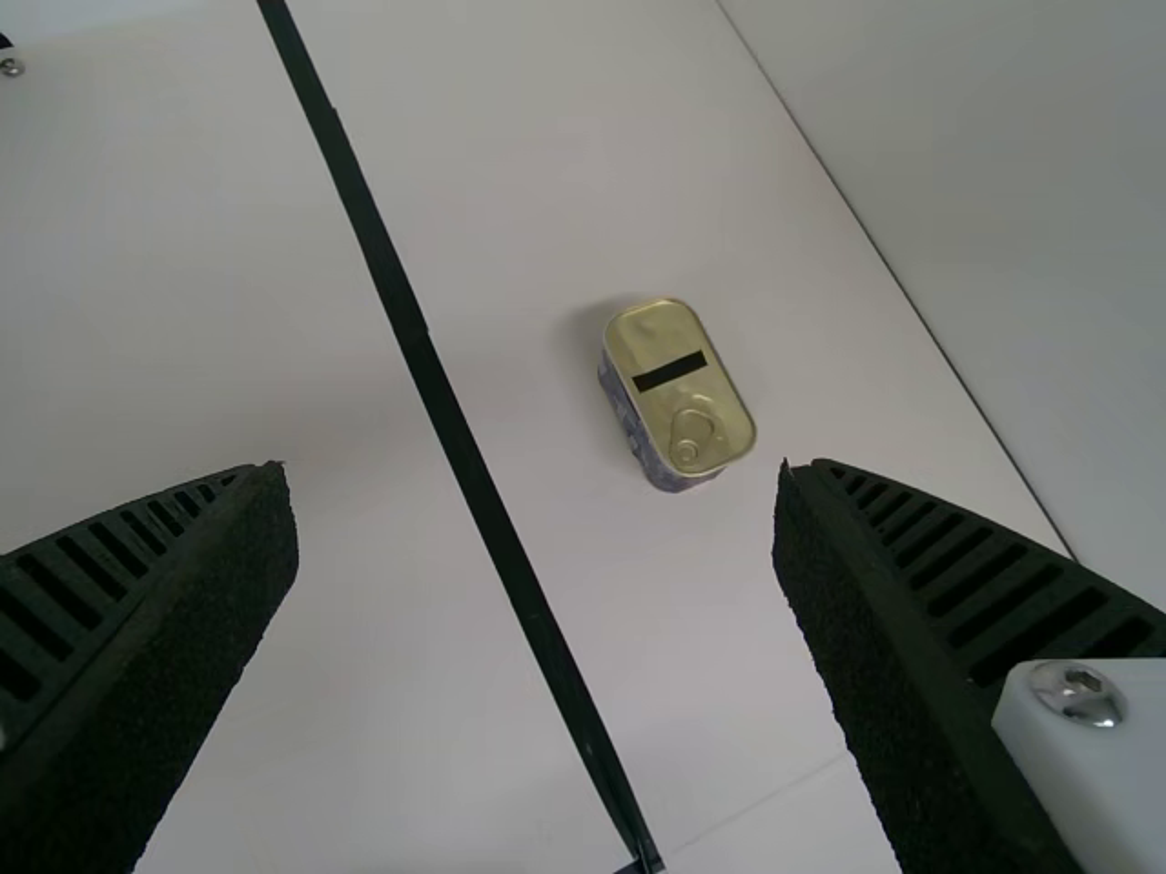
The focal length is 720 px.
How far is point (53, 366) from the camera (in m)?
0.396
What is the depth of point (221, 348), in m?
0.410
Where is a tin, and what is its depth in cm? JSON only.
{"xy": [678, 390], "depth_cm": 38.5}
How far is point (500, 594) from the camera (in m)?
0.383
